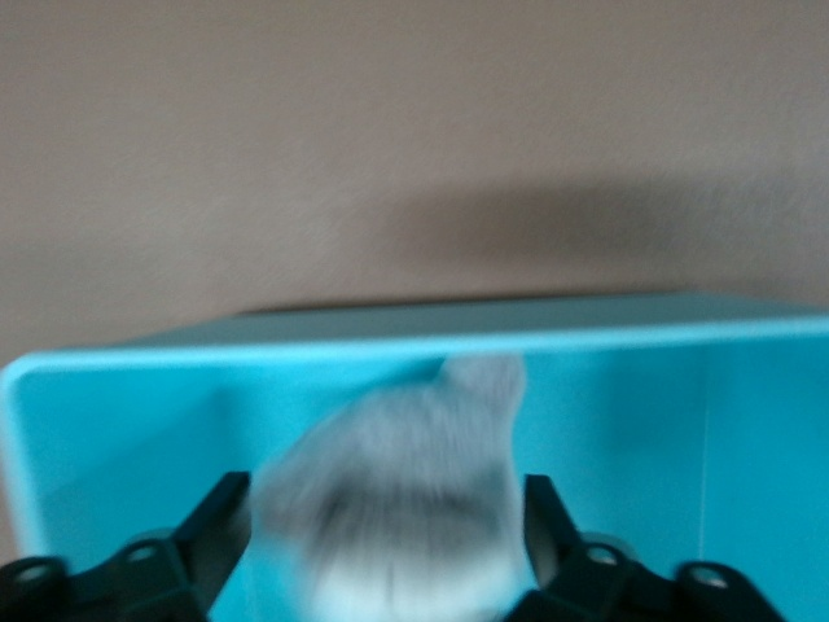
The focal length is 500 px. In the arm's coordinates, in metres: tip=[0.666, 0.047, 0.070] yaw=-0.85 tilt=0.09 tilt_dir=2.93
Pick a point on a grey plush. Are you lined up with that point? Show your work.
Grey plush: at (397, 499)
Going straight down, the gripper lands at: (387, 506)
Offset right in the image ≈ 0.004 m
Offset up in the image ≈ 0.005 m
Image right, in the arm's axes = (cos(yaw), sin(yaw)) = (cos(-0.85), sin(-0.85)) = (0.660, -0.751)
Image up, in the arm's axes = (-sin(yaw), cos(yaw)) = (0.751, 0.660)
Move = offset right * image right + offset up * image up = 0.004 * (0.660, -0.751) + 0.005 * (0.751, 0.660) = (0.006, 0.000) m
Goal = tip + move = (0.666, 0.047) + (0.006, 0.000) = (0.672, 0.047) m
Length of the move = sqrt(0.006^2 + 0.000^2) = 0.006 m
Lined up (within 0.02 m)? 0.006 < 0.02, so yes
